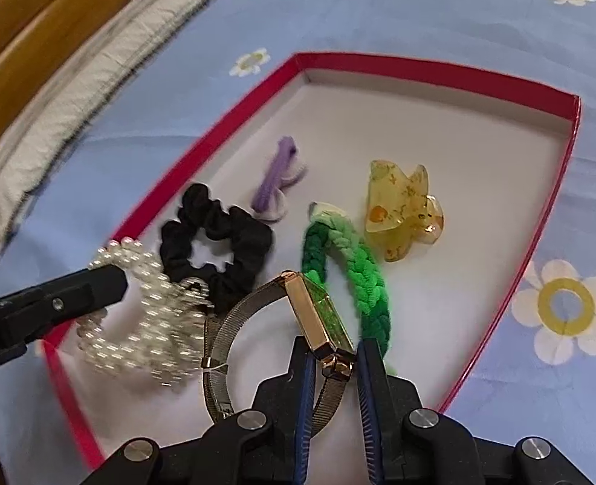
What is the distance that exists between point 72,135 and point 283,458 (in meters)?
0.550

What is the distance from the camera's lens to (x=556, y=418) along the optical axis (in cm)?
10.0

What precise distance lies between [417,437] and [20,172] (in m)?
0.577

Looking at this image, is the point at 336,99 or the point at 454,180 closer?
the point at 454,180

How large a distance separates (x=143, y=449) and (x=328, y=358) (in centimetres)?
6.4

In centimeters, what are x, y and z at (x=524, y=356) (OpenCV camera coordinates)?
(8.6, 4.3, 11.8)

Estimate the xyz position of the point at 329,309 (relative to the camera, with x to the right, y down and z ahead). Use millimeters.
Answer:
(11, 24, 130)

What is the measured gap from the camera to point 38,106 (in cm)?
53.8

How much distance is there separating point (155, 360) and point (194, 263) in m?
0.072

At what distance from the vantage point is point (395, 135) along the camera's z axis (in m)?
0.209

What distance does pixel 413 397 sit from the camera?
88 mm

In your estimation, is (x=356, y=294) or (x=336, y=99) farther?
(x=336, y=99)

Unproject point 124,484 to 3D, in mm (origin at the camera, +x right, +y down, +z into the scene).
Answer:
(-36, 47, 57)

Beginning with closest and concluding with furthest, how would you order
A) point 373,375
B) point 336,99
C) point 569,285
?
1. point 373,375
2. point 569,285
3. point 336,99

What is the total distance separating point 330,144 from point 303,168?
0.078 ft

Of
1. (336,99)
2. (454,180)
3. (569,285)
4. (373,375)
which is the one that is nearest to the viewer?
(373,375)

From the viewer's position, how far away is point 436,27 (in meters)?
0.253

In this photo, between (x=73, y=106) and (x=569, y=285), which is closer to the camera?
(x=569, y=285)

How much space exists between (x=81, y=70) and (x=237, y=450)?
628 mm

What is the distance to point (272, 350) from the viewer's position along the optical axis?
0.544 feet

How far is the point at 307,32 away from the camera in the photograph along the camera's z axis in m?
0.330

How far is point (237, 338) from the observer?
17.7cm

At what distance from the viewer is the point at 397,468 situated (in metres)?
0.065
